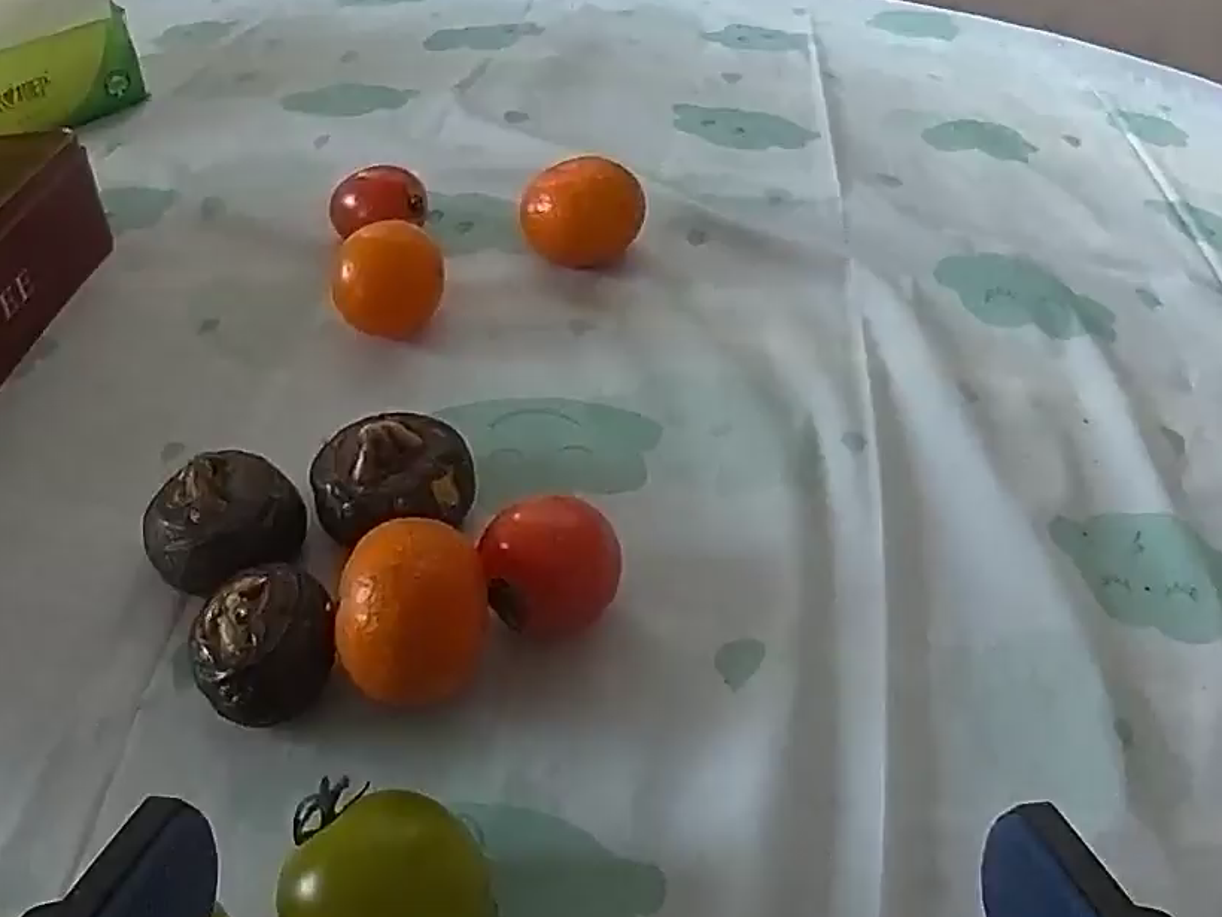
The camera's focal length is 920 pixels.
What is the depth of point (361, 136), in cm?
36.7
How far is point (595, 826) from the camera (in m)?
0.176
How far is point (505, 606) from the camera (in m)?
0.192
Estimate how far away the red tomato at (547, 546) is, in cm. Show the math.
True size ≈ 3.0 cm
Opposite edges: (536, 496), (569, 634)
Apparent size = √((569 - 536)² + (634 - 496)²) = 142 px
Depth = focal length × true size / apparent size = 920 × 3.0 / 142 = 19.4 cm
